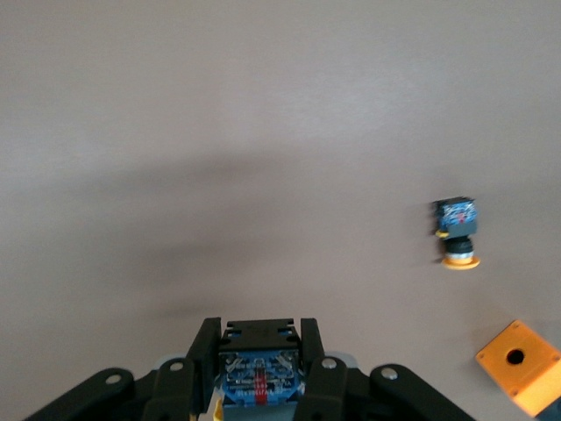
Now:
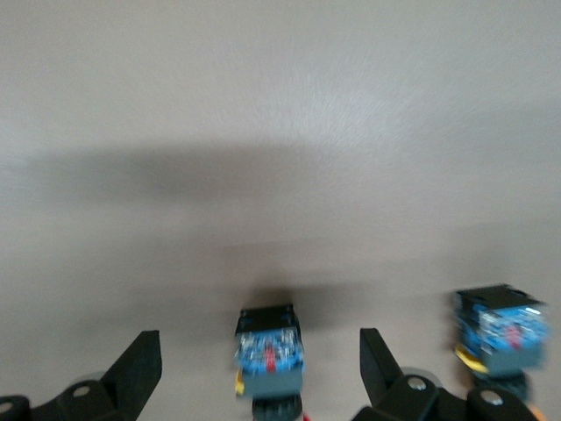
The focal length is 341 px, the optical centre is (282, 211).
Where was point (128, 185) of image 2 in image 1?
[269, 155]
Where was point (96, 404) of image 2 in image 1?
on the gripper
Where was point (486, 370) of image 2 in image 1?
[448, 235]
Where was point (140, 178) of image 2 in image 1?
[275, 151]
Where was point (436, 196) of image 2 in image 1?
[420, 152]
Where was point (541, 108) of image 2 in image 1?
[470, 105]
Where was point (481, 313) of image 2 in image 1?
[445, 208]
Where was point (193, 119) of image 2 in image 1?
[300, 122]
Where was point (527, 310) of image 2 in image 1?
[466, 203]
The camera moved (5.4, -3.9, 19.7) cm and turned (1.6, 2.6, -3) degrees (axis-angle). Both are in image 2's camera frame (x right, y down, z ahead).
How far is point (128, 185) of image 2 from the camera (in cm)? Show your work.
In image 1: (269, 155)
Lens distortion: small
Corrected for the turn = (269, 155) rotated by (-1.6, -2.6, 3) degrees = (256, 164)
Parallax in x = 256 − 128 = 128 px
Pixels from centre = 256 − 282 = -26 px
Depth = (focal length × move right − pixels from centre × move ahead) / parallax = (341 × 5.4 − (-26) × 19.7) / 128 = (1841.4 − (-512.2)) / 128 = 2353.6 / 128 = 18.4 cm
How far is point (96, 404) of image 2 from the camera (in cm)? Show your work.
In image 1: it moves with the camera, so can't triangulate
Depth by eye ≈ 9.6 cm
